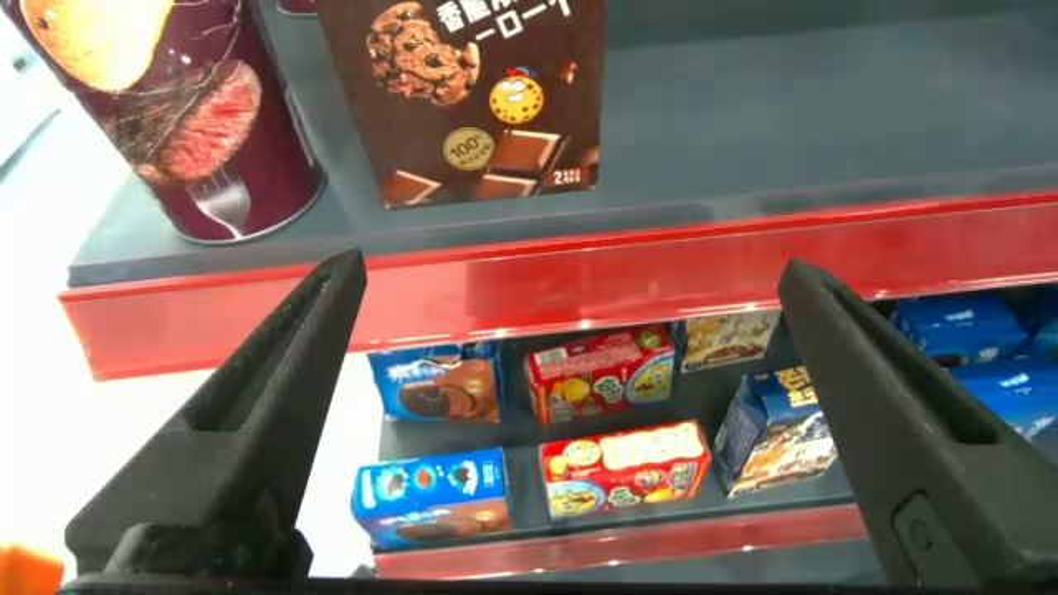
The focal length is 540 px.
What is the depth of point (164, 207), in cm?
20.3
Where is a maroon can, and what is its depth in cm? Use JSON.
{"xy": [189, 114], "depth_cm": 17.8}
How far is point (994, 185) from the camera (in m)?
0.205
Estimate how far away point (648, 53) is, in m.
0.287
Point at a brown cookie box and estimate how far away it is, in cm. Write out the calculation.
Pixel: (471, 91)
Opposite edges: (349, 104), (600, 104)
Size in pixels = 600 − 349 = 251 px
True size ≈ 8.6 cm
Distance = focal length × true size ÷ size in pixels = 540 × 8.6 ÷ 251 = 18.5 cm
